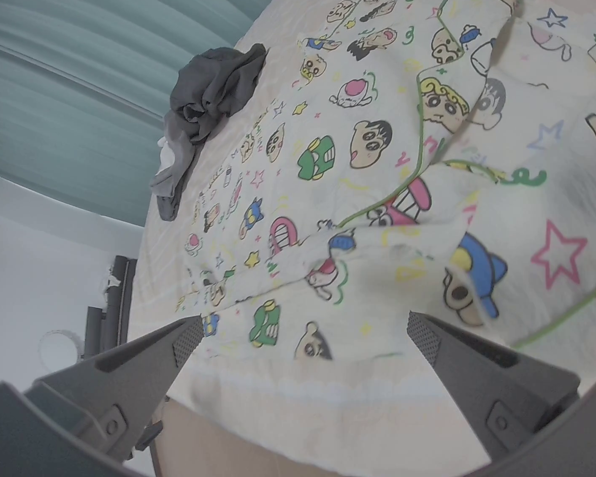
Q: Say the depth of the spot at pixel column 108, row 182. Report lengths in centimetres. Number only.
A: 170.5
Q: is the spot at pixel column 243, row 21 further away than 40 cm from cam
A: Yes
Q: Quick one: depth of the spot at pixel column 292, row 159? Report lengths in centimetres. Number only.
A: 23.3
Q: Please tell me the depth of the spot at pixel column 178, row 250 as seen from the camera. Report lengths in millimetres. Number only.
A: 498
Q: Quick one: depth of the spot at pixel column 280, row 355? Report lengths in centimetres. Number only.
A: 18.0
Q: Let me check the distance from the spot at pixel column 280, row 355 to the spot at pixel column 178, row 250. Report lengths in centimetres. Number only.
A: 42.7
